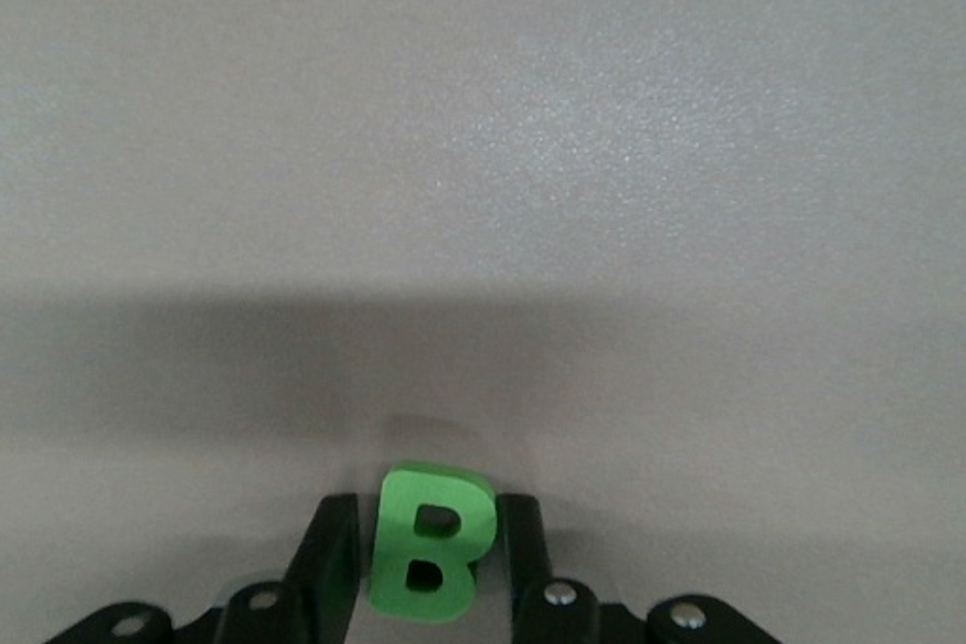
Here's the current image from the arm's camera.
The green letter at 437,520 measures 1 inch across.
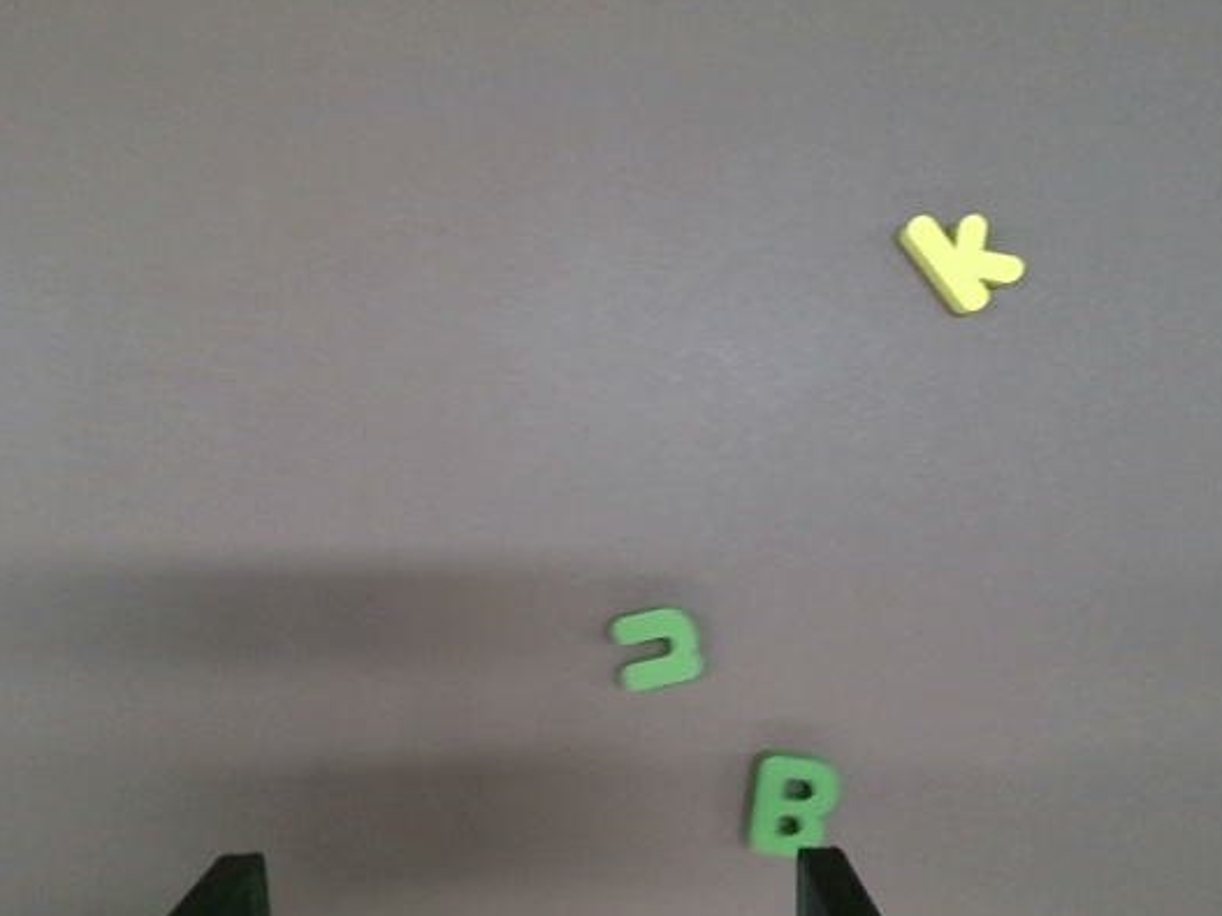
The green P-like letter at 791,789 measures 1 inch across.
